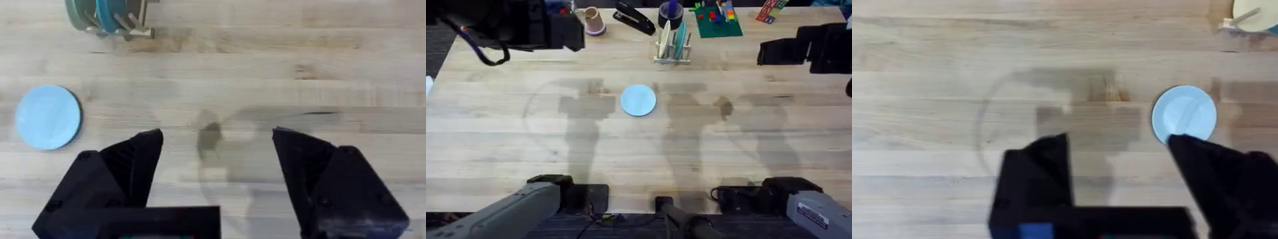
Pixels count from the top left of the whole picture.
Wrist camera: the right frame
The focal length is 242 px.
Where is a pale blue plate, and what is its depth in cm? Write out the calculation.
Position in the image: (1183, 113)
Endpoints: (1150, 117), (1216, 110)
Apparent size = √((1216 - 1150)² + (117 - 110)²) = 66 px
True size ≈ 11.8 cm
Distance = focal length · true size / apparent size = 242 · 11.8 / 66 = 43.3 cm
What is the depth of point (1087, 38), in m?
0.42
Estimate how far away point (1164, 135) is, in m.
0.43
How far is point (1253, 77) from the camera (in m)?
0.43
